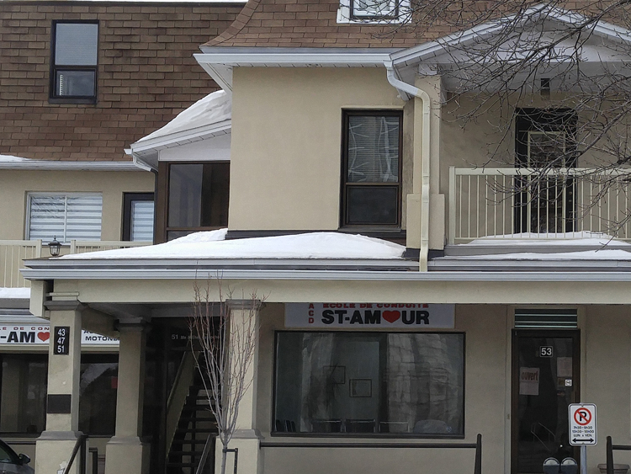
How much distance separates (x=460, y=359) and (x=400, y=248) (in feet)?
6.77

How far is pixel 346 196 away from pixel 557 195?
385 centimetres

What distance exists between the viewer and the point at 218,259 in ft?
48.8

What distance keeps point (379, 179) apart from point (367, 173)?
209 mm

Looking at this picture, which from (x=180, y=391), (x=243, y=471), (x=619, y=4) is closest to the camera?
(x=619, y=4)

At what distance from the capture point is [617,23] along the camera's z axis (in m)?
15.3

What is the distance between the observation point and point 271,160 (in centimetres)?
1669

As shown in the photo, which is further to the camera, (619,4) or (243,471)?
(243,471)

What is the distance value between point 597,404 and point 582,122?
13.4ft

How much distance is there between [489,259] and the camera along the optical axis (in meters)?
14.6

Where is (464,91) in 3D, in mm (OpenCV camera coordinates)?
(2024, -1973, 15224)

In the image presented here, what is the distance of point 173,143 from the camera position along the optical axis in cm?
1902

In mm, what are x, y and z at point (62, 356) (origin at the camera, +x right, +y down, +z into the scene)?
(-3348, 1588, 15138)

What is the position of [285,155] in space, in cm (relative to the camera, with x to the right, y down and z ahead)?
(-44, -120, 1668)

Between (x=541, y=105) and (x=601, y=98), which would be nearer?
(x=601, y=98)

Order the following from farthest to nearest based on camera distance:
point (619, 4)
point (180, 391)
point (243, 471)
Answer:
1. point (180, 391)
2. point (243, 471)
3. point (619, 4)

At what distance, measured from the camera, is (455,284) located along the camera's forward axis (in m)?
14.6

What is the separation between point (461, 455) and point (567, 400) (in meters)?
1.74

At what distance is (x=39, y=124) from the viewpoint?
22.1 meters

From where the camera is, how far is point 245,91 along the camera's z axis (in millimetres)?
16886

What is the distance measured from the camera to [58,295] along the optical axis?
15.2 metres

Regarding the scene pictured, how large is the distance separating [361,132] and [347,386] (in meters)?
3.78
